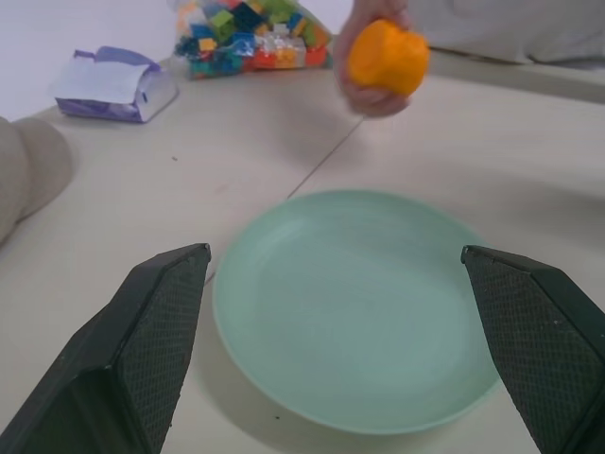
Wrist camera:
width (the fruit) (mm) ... 73
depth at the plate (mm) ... 256
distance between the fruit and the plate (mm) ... 217
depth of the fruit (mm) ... 321
